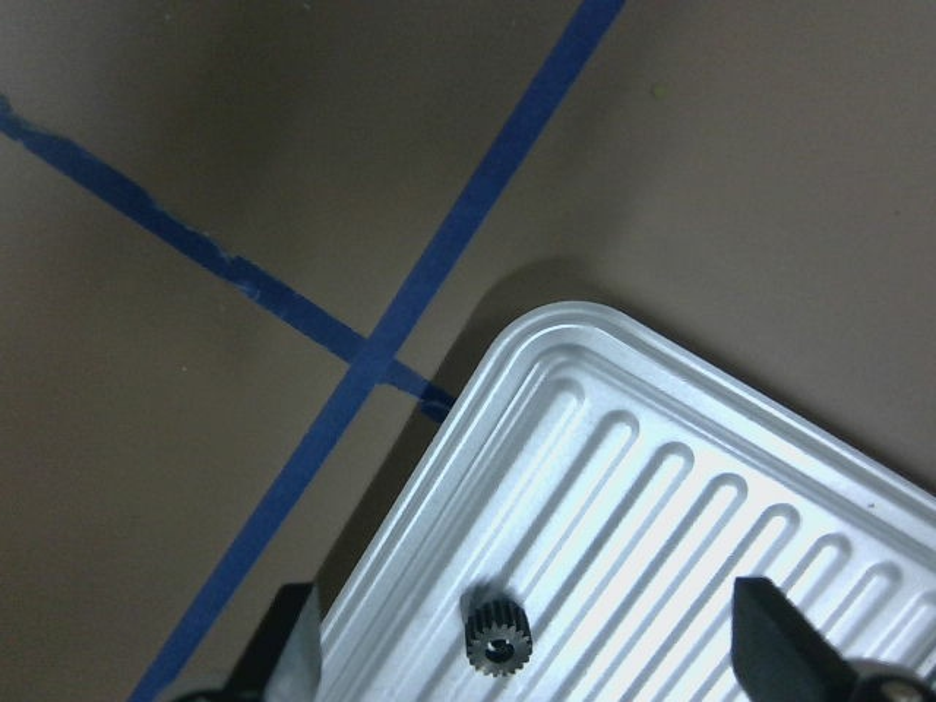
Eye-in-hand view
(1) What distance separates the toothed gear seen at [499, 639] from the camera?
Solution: 22.8 cm.
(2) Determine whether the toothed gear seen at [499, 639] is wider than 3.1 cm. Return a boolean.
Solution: False
